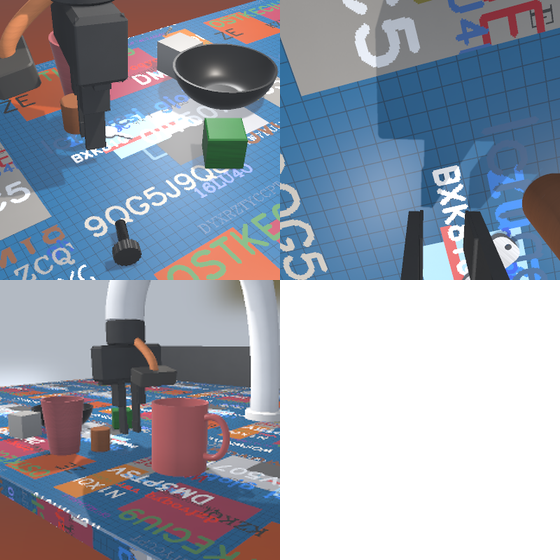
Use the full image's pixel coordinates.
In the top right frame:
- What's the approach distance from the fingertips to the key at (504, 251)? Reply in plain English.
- Depth-wise, along the approach, the key at (504, 251) lies in front of the fingers by 1.6 cm.
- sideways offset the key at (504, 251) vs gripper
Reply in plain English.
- To be in line with the key at (504, 251), the fingertips should slide 3.7 cm to the right.
